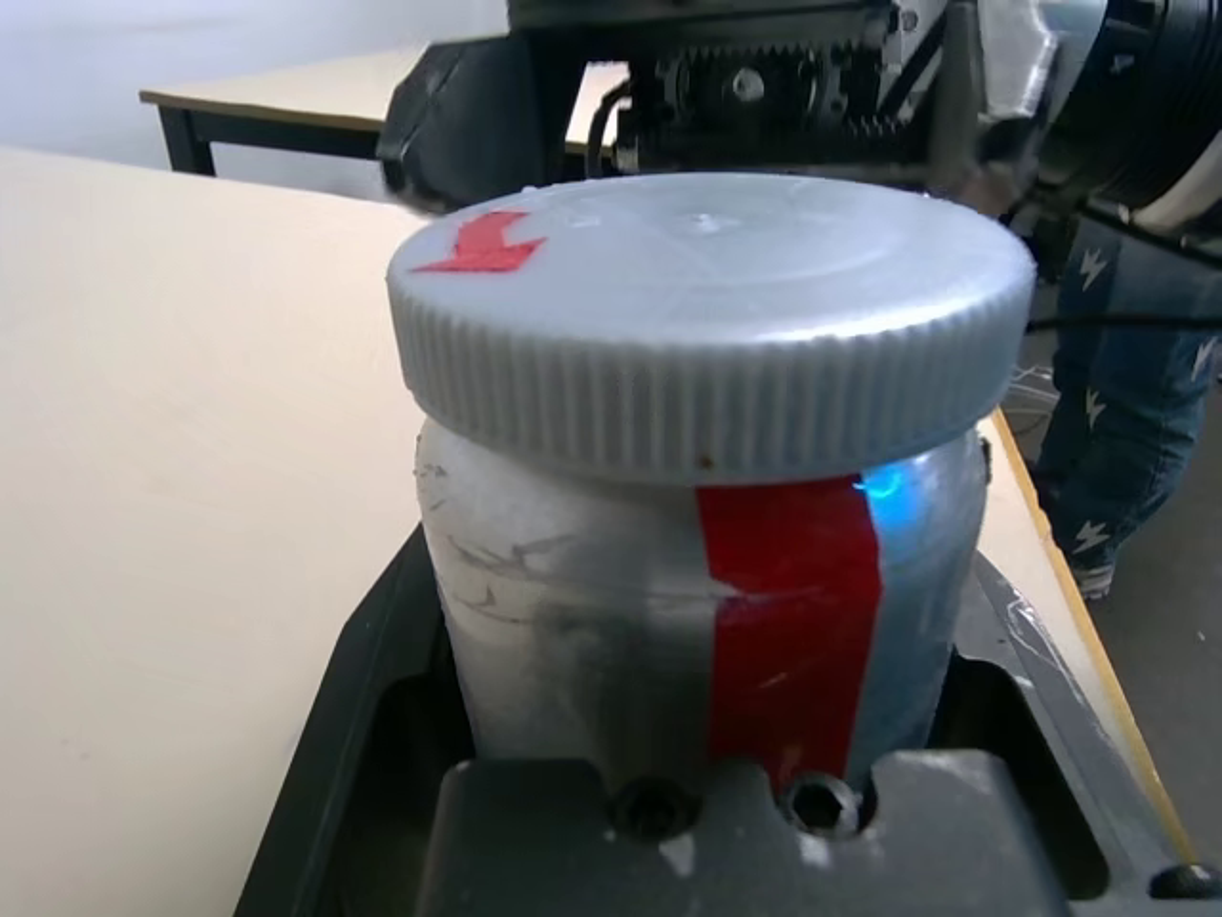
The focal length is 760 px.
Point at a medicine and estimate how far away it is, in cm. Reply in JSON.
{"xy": [701, 392], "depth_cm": 5.6}
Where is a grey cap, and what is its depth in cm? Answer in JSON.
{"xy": [669, 329], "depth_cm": 5.6}
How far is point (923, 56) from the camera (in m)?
0.15
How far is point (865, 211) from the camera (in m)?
0.08
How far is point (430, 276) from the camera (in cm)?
6.9
